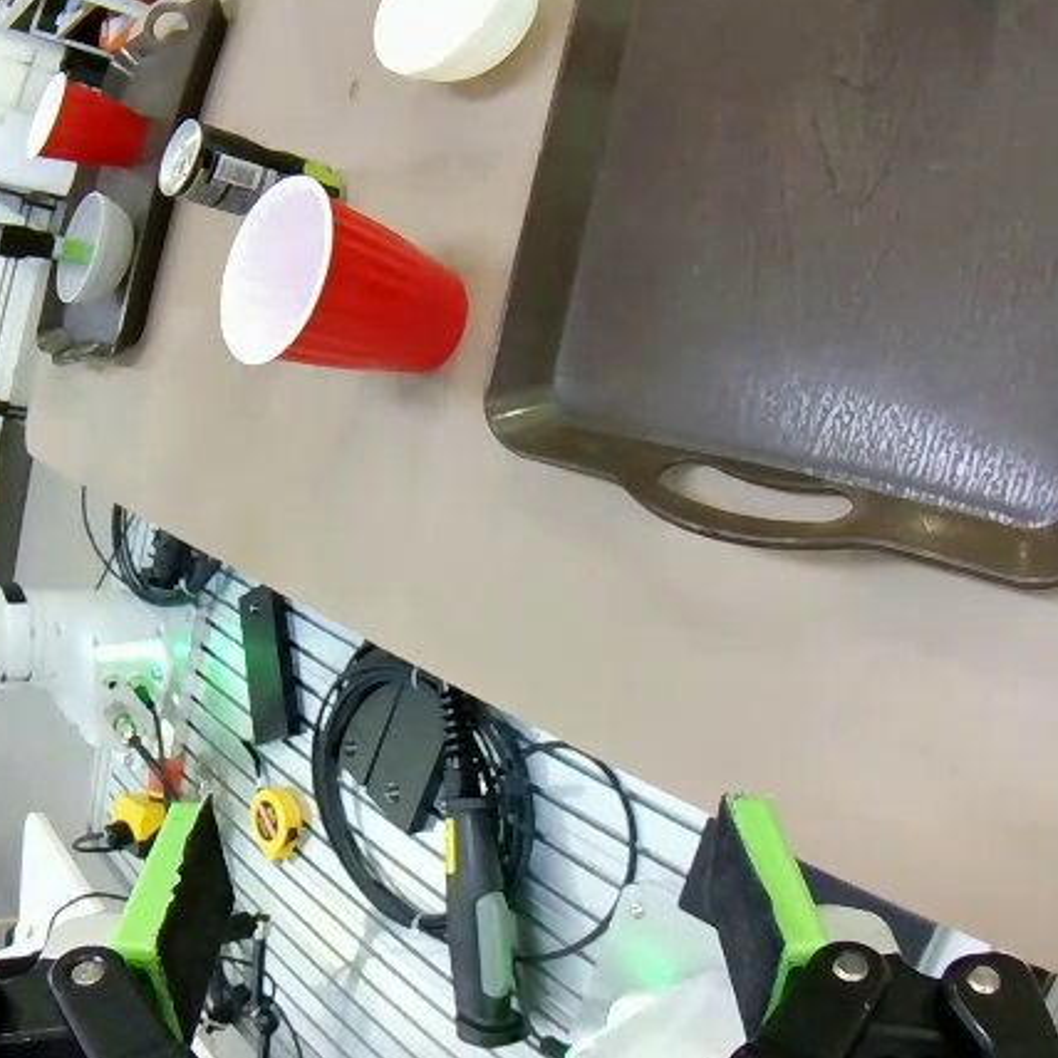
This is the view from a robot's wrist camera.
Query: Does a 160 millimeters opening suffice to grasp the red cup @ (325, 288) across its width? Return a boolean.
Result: True
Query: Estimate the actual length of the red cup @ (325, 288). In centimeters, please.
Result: It's about 13.0 centimeters long.
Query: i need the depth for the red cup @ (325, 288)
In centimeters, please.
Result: It's roughly 39.8 centimeters from the lens.
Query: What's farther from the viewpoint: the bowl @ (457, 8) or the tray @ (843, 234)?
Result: The more distant is the bowl.
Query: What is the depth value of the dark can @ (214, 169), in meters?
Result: Approximately 0.506 meters.
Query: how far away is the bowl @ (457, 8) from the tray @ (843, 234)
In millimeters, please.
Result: About 261 millimeters apart.
